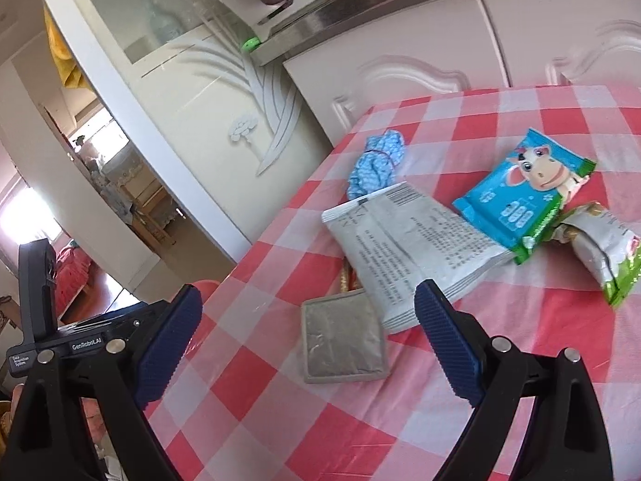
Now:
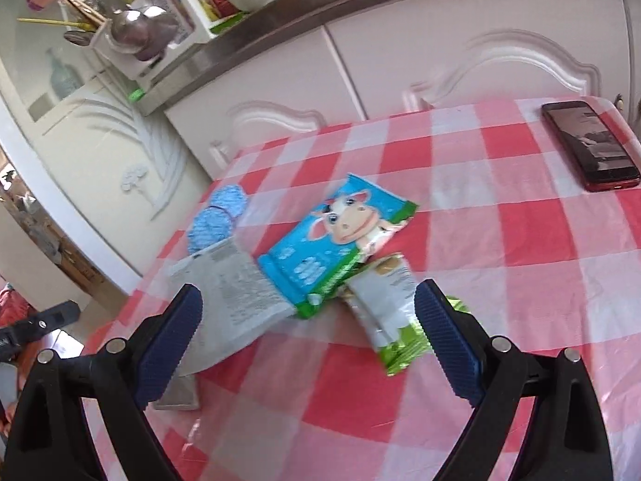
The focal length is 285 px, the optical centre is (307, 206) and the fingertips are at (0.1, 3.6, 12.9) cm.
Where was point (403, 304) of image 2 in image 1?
[621, 240]
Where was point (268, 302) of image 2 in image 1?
[481, 244]
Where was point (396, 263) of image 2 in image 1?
[601, 207]
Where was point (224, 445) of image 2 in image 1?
[420, 419]
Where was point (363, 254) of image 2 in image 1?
[563, 201]
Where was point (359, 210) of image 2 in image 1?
[550, 161]
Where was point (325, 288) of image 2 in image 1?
[537, 231]
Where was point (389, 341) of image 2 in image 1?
[611, 277]
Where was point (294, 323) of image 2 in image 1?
[504, 271]
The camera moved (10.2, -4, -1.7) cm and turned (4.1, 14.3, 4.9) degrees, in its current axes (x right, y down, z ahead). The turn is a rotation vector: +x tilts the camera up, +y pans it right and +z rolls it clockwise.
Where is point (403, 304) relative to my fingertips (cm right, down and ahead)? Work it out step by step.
In image 1: (621, 240)
Lens distortion: too large to triangulate
Estimated depth ≈ 14.1 cm
Right of the camera ≈ 5.2 cm
Down from the camera ≈ 5.3 cm
Offset = (right, down, depth) − fingertips = (5.2, 5.3, 14.1) − (0.1, 3.6, 12.9) = (5.1, 1.7, 1.2) cm
If I closed now, would that point be between the fingertips? no
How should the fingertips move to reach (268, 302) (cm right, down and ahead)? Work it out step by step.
In image 1: (481, 244)
Lens distortion: too large to triangulate
Estimated depth ≈ 19.8 cm
Right of the camera ≈ -2.9 cm
Down from the camera ≈ 6.9 cm
Offset = (right, down, depth) − fingertips = (-2.9, 6.9, 19.8) − (0.1, 3.6, 12.9) = (-3.0, 3.3, 6.9) cm
If I closed now, would that point be between the fingertips? no
